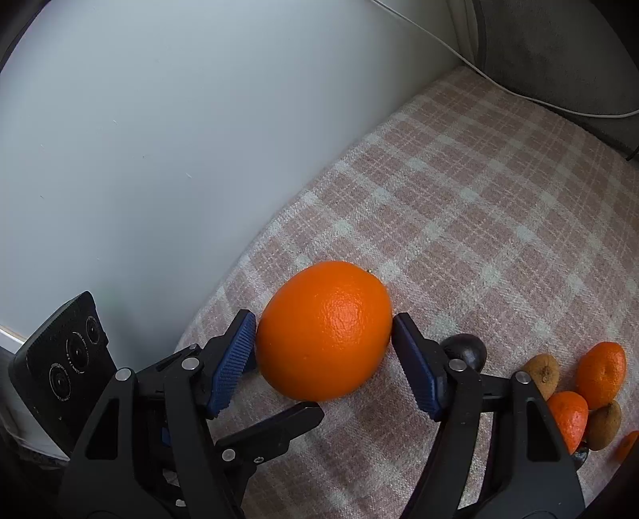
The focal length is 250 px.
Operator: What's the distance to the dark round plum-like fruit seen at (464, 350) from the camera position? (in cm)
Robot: 9.6 cm
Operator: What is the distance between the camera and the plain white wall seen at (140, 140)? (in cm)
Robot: 11.9 cm
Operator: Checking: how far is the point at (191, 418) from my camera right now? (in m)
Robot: 0.048 m
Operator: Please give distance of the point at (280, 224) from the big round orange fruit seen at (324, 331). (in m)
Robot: 0.134 m
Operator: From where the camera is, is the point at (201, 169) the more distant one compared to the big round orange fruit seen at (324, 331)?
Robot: Yes
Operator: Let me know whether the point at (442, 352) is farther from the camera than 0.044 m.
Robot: Yes
